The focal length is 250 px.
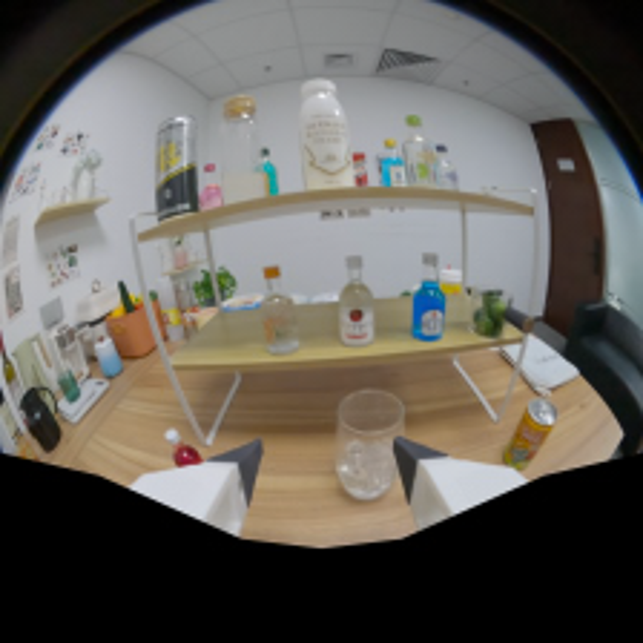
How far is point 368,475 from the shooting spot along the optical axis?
0.688ft

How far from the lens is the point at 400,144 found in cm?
162.9

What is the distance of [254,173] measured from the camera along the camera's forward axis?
0.219m

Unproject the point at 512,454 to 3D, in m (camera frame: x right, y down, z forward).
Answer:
(0.255, 0.176, 0.222)

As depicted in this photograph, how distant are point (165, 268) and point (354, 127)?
1801mm

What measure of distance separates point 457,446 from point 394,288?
75.88 inches

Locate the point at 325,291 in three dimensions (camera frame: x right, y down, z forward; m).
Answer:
(0.035, -0.273, 2.129)

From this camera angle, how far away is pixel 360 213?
6.163ft

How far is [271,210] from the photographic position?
24.9cm

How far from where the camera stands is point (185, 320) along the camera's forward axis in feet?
2.317

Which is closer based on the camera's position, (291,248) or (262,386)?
(262,386)

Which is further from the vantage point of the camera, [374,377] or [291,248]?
[291,248]

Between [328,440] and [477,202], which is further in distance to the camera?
[328,440]

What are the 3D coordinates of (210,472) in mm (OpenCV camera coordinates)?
(-45, 60, 81)

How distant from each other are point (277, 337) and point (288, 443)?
0.183m

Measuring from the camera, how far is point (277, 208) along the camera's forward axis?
0.227 meters

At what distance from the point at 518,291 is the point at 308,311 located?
8.894 ft

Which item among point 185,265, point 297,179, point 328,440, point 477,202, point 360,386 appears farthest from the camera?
point 297,179

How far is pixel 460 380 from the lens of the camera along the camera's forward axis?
1.429 ft

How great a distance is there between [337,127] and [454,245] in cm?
216.1

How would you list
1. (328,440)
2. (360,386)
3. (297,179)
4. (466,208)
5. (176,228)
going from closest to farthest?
(176,228) < (466,208) < (328,440) < (360,386) < (297,179)

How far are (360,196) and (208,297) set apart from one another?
1398 millimetres

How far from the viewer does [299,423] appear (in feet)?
1.272
